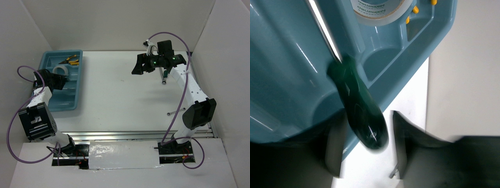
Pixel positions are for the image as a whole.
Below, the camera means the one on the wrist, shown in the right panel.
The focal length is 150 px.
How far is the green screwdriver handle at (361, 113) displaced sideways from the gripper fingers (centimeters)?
left: 0.5
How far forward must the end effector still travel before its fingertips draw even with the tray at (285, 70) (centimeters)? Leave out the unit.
6.1
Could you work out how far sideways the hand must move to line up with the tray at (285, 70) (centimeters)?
left: 10.6
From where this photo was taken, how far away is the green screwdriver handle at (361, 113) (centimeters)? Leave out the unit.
12.8
